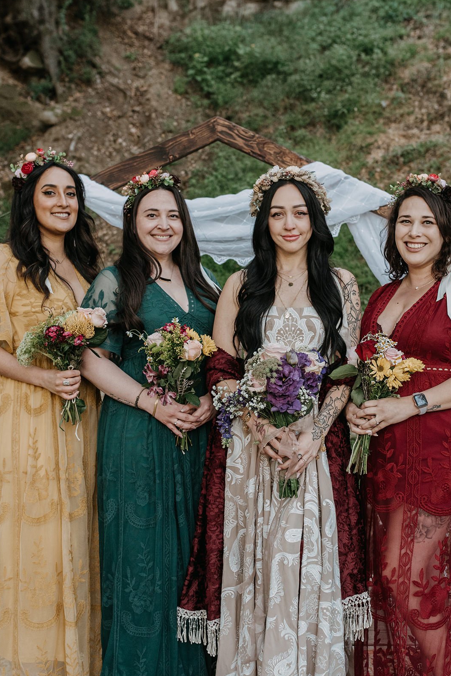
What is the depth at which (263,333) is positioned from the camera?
301 centimetres

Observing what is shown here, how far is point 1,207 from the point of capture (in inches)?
399

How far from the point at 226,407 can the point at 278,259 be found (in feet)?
2.48

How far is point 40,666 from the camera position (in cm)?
315

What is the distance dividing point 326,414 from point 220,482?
1.88 ft

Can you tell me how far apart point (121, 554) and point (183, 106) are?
9613 mm

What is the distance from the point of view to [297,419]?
2718mm

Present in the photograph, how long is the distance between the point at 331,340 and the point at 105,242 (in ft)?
24.1

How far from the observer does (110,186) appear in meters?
4.33

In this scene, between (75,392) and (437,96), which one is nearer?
(75,392)

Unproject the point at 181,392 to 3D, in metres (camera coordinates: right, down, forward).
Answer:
(-0.19, 0.24, 2.99)

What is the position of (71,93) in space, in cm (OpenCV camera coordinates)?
(-251, -399, 1146)

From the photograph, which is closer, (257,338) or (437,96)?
(257,338)

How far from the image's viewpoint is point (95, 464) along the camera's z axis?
132 inches

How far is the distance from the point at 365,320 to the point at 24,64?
10.0m

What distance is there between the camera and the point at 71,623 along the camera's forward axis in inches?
122

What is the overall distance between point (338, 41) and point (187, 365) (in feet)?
32.4

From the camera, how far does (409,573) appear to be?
2.83 m

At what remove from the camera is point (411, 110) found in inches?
406

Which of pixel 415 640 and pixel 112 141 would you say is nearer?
pixel 415 640

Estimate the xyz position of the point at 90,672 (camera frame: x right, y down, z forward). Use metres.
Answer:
(-0.67, 1.65, 3.29)
